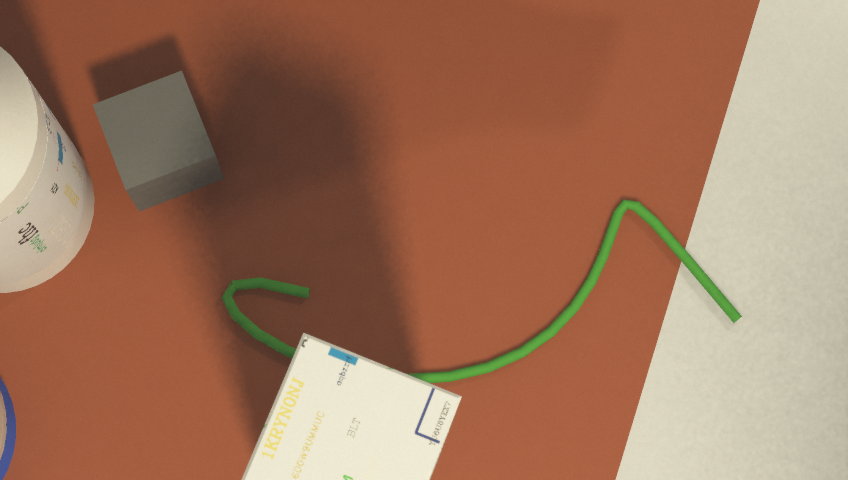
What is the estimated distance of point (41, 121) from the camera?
48.7cm

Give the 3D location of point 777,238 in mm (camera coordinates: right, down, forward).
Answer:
(121, -1, 578)

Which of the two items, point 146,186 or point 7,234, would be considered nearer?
point 7,234

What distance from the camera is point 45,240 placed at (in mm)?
532

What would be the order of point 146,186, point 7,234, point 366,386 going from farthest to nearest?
point 146,186
point 7,234
point 366,386

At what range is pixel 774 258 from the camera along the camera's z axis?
57.6 cm

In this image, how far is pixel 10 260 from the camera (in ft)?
1.727

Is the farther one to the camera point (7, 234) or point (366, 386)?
point (7, 234)

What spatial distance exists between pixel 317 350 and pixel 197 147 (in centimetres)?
18.1

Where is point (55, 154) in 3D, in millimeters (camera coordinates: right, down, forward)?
(-111, -26, 506)

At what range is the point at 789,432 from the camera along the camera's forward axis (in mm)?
564

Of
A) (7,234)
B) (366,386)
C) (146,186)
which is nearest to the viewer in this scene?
(366,386)

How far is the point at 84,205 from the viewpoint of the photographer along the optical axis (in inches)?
21.92

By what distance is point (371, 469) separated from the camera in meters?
0.377

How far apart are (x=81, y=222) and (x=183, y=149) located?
0.044 metres

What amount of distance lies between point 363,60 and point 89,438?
159 millimetres

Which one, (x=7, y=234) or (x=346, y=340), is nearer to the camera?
(x=7, y=234)

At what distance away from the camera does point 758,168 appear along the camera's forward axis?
58.3cm

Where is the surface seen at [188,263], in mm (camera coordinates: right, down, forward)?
(-80, 8, 571)

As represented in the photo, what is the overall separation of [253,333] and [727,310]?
16.0cm

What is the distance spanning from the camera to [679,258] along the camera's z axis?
57.3 cm

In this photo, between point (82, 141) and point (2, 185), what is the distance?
10.7cm
